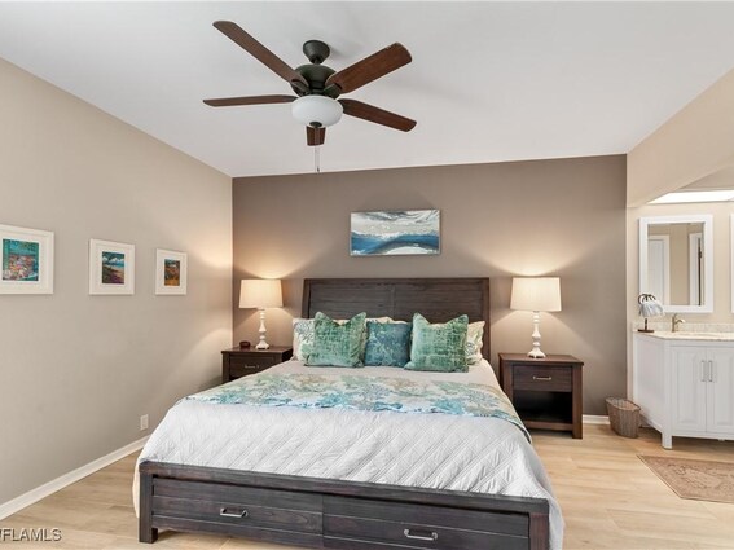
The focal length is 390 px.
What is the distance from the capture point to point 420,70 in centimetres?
240

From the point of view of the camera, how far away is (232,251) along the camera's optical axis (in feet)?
15.6

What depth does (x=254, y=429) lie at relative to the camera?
210 cm

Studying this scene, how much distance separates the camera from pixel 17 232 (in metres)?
2.48

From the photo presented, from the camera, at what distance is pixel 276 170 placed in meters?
4.48

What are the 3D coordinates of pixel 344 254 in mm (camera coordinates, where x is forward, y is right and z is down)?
(4451, -239, -235)

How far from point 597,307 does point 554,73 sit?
2443 millimetres

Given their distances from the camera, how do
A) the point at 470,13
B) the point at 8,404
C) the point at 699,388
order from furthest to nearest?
the point at 699,388, the point at 8,404, the point at 470,13

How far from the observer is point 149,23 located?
2.07 m

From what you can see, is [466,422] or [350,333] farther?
[350,333]

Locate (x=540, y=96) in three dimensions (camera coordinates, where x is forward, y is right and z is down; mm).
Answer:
(2677, 1217, -1249)

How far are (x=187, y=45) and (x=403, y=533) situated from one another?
2.80m

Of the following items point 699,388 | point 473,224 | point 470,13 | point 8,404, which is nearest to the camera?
point 470,13

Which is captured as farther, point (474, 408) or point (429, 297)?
point (429, 297)

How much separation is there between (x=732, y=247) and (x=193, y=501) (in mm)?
4828

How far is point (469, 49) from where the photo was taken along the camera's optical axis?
2.18 metres

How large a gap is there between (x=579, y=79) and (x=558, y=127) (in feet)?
2.49

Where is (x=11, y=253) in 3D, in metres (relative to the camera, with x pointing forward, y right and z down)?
(2.45, -2.12, -0.13)

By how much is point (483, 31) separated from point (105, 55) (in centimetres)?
215

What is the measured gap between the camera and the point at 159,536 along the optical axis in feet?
7.27

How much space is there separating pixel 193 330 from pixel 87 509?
1.81 metres

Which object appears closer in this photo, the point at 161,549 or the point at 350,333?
the point at 161,549

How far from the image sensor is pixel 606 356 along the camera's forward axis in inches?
150
